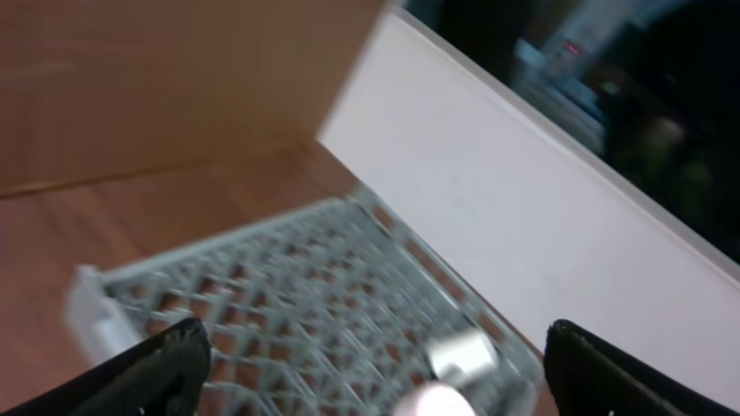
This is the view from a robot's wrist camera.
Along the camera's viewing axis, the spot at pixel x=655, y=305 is 70 centimeters out.
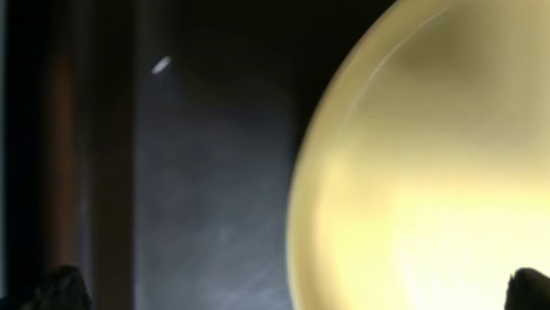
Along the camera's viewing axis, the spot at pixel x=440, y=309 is 17 centimeters out.
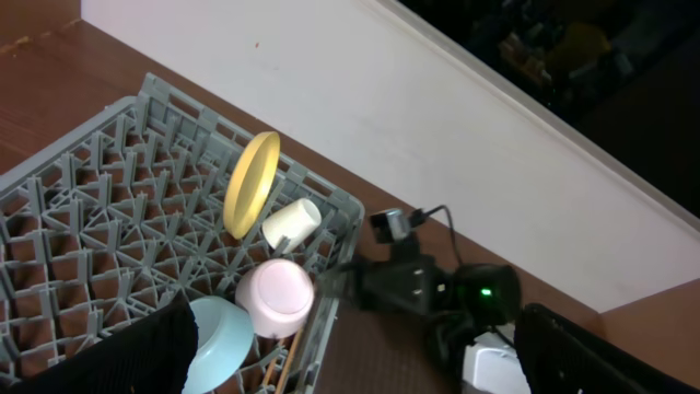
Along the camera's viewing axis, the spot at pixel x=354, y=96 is 77 centimeters out.
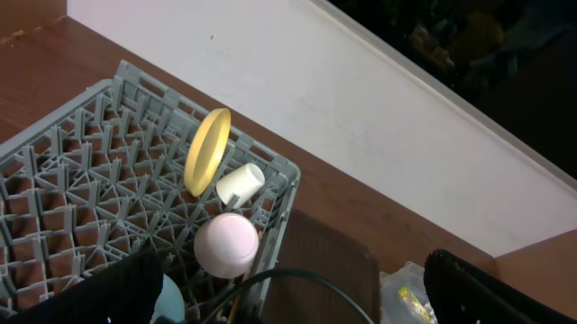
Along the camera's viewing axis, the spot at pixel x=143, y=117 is 68 centimeters out.
